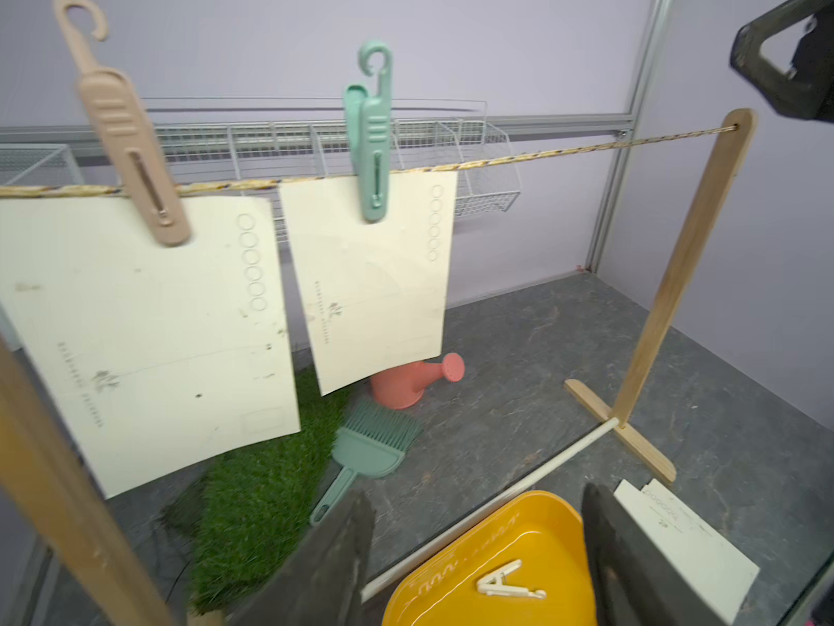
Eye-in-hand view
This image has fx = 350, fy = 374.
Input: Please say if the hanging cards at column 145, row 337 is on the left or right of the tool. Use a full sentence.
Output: To line up with the hanging cards at column 145, row 337, the gripper must shift left.
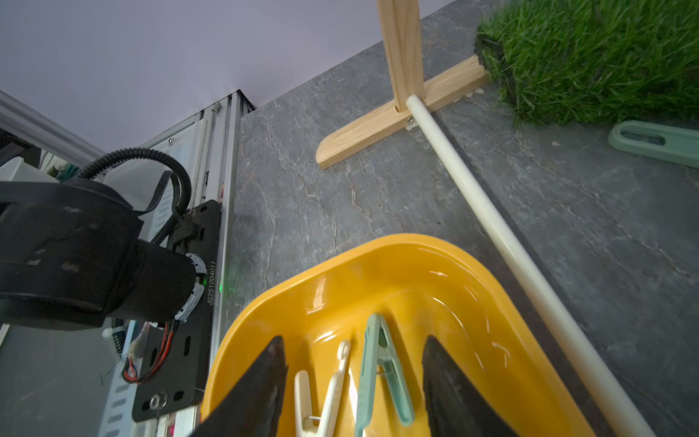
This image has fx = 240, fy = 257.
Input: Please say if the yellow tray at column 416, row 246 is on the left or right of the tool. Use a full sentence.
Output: To line up with the yellow tray at column 416, row 246, the gripper must shift right.
